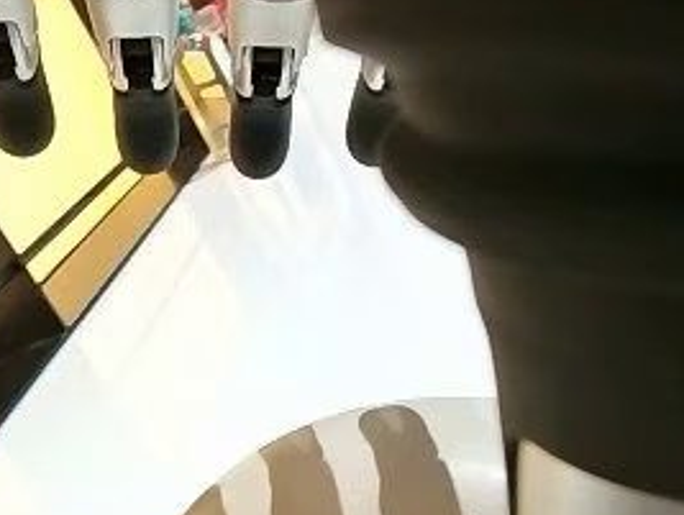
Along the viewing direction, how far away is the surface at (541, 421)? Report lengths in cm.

7.0cm from the camera.

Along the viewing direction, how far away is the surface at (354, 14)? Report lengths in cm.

6.5cm from the camera.

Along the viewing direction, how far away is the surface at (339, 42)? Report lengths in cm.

6.8cm from the camera.

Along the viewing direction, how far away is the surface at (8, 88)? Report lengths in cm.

15.7cm from the camera.

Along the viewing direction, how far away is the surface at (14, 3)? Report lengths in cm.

14.2cm from the camera.

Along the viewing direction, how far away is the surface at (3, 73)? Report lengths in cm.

15.5cm from the camera.

